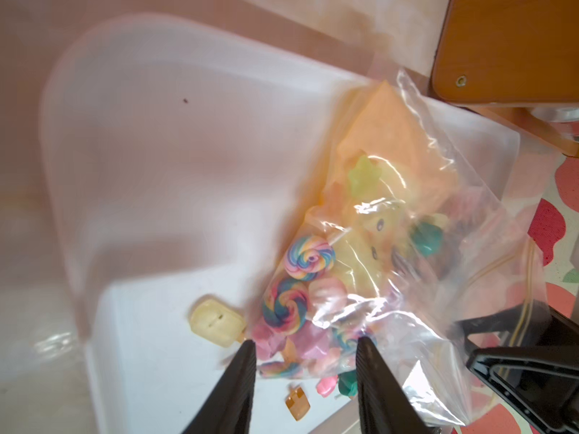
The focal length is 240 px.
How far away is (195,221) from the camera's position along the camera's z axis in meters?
0.101

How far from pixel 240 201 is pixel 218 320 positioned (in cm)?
5.7

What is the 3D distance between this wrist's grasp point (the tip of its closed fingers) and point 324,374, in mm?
64

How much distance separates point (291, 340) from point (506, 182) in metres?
0.306

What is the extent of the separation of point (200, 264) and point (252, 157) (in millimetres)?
49

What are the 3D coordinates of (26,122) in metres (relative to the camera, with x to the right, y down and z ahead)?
(-0.071, -0.024, 0.069)

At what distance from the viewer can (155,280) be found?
0.327ft

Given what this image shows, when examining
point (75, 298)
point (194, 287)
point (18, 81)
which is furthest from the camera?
point (194, 287)

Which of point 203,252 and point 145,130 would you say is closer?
point 145,130

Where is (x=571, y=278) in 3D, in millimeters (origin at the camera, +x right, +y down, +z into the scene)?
(607, 124, 492)

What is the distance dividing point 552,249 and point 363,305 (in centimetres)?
66.2

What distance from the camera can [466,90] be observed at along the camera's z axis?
141 millimetres

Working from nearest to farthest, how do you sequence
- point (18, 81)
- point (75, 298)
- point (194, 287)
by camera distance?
point (18, 81) → point (75, 298) → point (194, 287)

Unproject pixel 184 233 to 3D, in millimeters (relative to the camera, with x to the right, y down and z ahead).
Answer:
(-42, 6, 100)

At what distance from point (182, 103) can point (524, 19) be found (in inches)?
6.76

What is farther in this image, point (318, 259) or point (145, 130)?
point (318, 259)

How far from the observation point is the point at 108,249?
8.8cm

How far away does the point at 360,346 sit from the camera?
0.087m

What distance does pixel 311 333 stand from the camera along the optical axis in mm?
128

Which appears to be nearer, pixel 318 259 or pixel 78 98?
pixel 78 98

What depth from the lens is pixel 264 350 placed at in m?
0.128

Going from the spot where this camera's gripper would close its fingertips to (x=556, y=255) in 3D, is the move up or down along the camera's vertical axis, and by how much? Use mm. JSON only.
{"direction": "down", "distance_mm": 32}

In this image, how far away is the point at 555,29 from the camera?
0.109 m

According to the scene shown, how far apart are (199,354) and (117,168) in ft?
0.294

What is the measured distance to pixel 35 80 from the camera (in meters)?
0.067

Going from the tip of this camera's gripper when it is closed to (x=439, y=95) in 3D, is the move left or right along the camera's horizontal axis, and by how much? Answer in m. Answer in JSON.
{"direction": "right", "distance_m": 0.094}

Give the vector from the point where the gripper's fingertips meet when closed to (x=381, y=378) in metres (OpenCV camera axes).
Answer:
(0.022, -0.004, -0.024)
